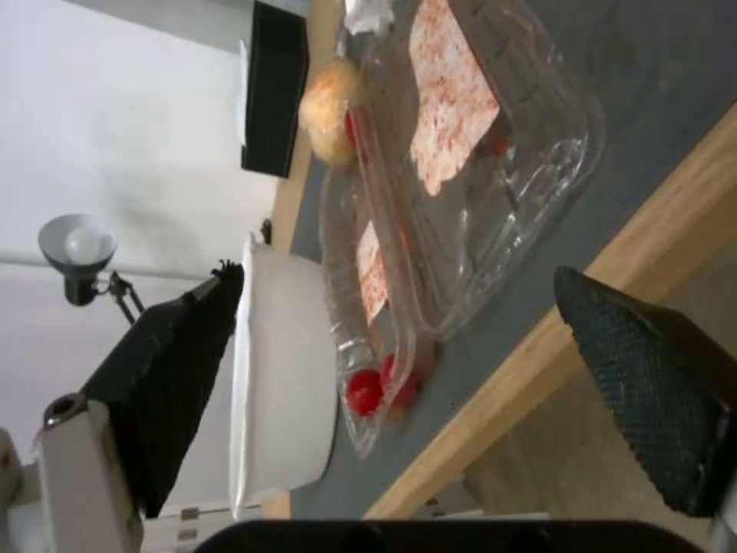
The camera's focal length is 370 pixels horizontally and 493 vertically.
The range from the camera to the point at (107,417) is 2.8 inches.
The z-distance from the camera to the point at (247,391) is 12.8 inches.
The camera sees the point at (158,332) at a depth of 3.5 inches.
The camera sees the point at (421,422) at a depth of 9.3 inches.
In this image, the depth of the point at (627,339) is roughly 3.5 inches.
